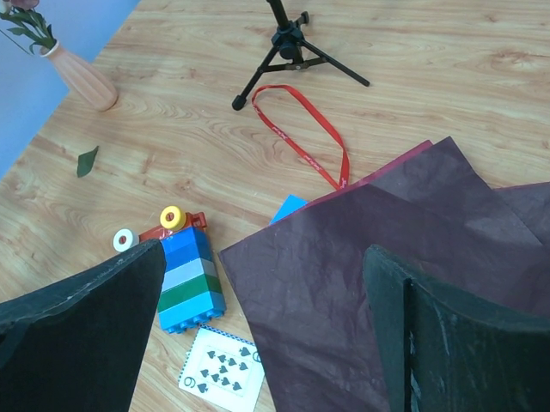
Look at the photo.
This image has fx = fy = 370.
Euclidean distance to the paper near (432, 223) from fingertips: 10.4in
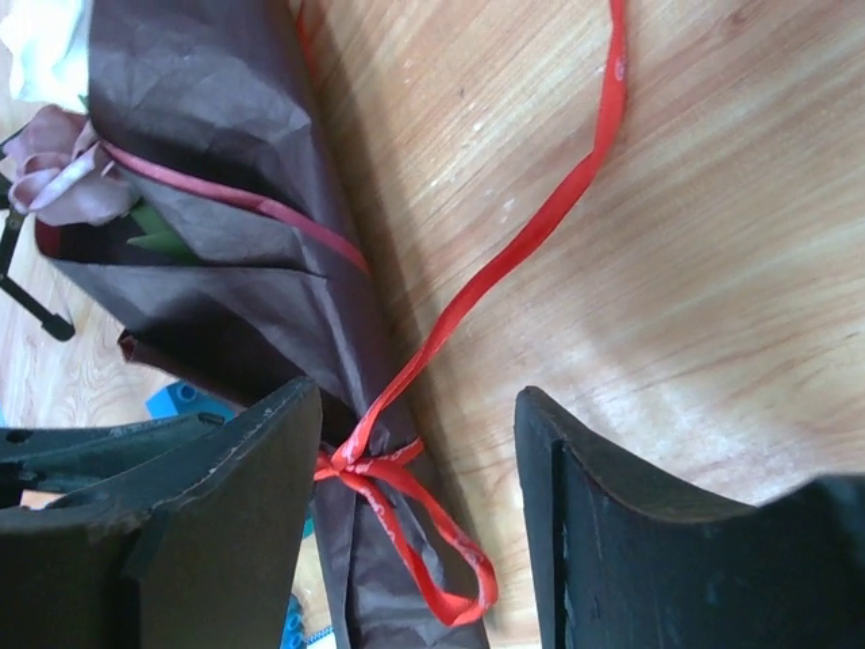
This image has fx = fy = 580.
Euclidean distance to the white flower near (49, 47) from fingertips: 5.9in
